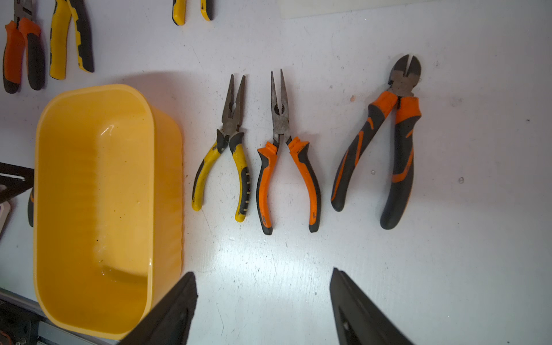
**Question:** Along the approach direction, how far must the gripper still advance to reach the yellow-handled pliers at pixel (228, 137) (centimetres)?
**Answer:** 16.5 centimetres

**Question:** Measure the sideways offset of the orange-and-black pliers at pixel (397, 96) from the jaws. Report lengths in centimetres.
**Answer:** 12.6 centimetres to the right

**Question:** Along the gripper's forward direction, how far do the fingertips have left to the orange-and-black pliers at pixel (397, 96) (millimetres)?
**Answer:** 140 millimetres

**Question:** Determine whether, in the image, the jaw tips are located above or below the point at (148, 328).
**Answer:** above

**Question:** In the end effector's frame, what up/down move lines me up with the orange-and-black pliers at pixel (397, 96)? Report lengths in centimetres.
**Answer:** 6.5 centimetres up

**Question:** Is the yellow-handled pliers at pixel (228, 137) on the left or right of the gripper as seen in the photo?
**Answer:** left

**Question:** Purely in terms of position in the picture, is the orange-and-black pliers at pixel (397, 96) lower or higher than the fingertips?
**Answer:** higher

